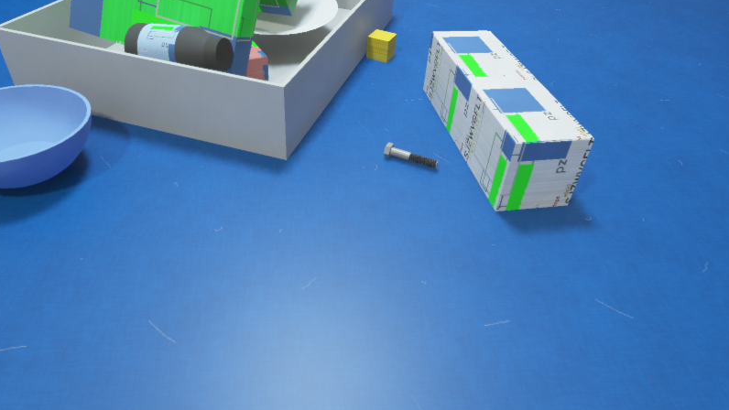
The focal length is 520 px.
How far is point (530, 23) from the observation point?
2.620ft

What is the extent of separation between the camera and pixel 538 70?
66.7 centimetres

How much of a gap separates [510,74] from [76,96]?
39.7cm

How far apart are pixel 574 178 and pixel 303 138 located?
9.92 inches

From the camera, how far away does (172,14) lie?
1.674 ft

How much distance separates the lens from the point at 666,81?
26.20 inches

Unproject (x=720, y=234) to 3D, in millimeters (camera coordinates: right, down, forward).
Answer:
(300, 25, 439)

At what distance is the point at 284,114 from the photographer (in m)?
0.451

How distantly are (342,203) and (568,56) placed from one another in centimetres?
45.1

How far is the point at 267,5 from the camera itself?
2.021 feet

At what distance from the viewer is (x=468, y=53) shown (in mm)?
522

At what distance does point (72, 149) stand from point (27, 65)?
15.8cm

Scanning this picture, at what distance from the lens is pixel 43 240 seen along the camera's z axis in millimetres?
384

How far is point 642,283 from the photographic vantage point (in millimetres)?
390

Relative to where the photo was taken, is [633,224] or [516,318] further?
[633,224]

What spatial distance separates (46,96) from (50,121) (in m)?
0.022

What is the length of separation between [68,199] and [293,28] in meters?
0.347

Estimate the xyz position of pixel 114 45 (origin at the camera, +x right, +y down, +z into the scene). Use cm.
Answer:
(-31.2, -19.9, 64.0)

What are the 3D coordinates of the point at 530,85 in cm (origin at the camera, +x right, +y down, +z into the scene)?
(15.3, -11.0, 47.5)
